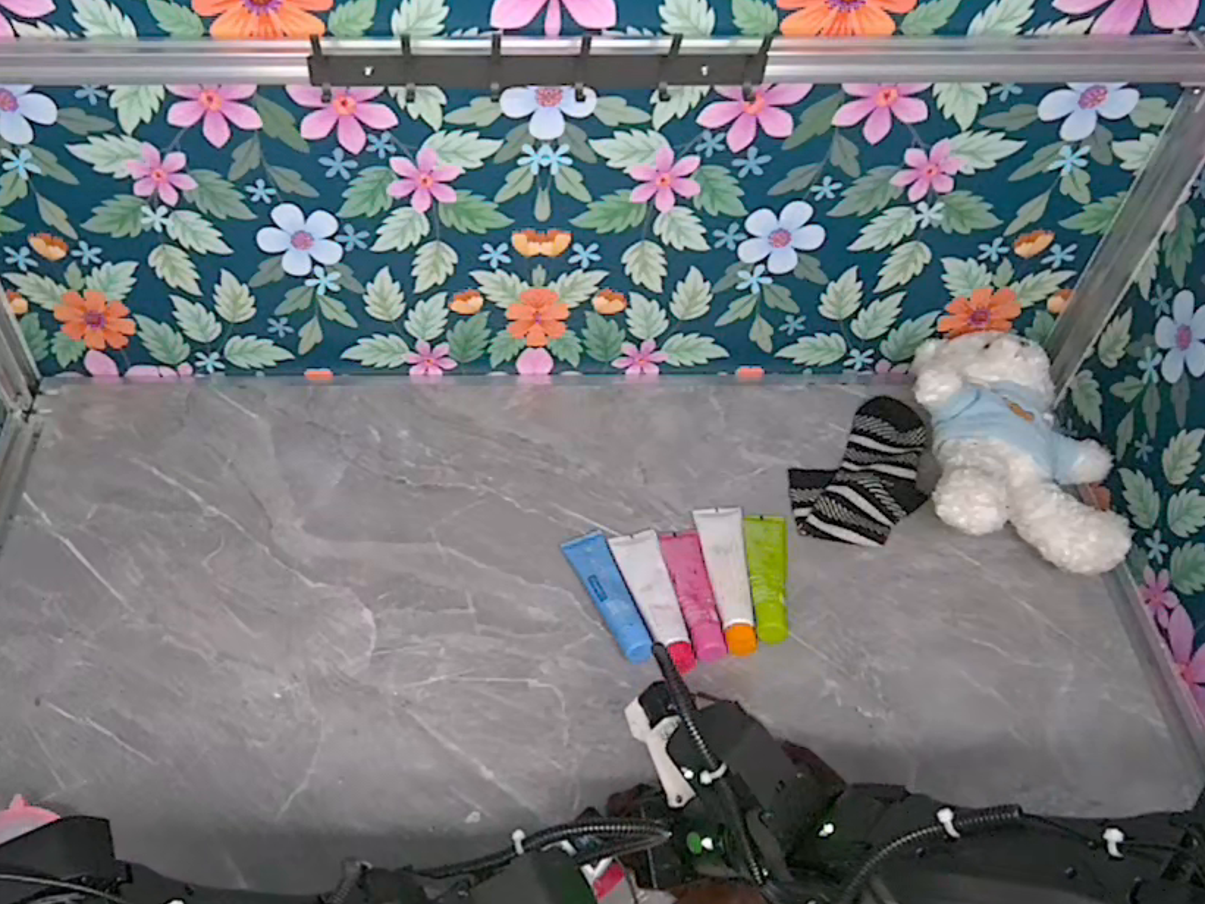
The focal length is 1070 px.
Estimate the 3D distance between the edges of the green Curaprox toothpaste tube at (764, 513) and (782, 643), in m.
0.144
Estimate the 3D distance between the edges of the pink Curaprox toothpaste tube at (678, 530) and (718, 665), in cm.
14.9
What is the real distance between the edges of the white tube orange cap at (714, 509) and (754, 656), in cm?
16.4
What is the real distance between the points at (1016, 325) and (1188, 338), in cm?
19.5
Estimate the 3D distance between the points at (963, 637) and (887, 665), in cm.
8.4
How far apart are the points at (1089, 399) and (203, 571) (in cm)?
97.7
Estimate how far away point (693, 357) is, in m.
1.241
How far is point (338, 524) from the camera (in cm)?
110.5
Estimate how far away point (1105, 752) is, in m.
0.933
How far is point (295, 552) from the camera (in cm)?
108.2
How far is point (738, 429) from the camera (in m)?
1.193
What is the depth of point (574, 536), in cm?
108.6
